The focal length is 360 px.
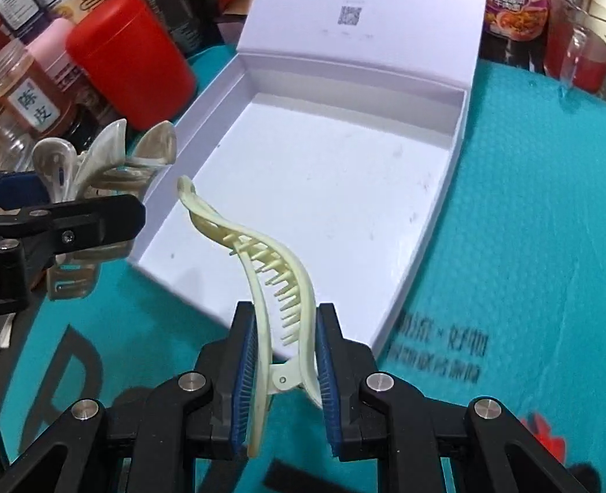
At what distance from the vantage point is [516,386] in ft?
0.63

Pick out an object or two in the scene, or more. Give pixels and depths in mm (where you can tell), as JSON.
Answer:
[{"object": "cream hair clip", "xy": [269, 269]}, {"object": "open white box", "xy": [460, 130], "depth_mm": 230}]

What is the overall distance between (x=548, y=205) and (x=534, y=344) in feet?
0.36

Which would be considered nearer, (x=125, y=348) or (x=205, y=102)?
(x=125, y=348)

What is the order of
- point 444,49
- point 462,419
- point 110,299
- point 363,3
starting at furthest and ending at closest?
1. point 110,299
2. point 363,3
3. point 444,49
4. point 462,419

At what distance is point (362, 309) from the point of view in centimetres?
23.9

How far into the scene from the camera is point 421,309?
23.1 centimetres

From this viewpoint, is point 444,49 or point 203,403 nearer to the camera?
point 203,403

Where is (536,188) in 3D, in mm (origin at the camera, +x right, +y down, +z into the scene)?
(187, -42, 238)

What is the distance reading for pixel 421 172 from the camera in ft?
0.88

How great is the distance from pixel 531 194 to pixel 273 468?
0.906 feet

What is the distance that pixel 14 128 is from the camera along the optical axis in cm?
28.2

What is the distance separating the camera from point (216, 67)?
1.273ft

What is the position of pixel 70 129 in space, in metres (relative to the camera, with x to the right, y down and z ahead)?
(-0.252, -0.123, 0.312)

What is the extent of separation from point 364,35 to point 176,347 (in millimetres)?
294

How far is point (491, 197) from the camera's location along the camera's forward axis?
0.25 m

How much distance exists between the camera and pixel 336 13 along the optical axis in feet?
0.85

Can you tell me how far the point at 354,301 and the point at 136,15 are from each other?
335 mm
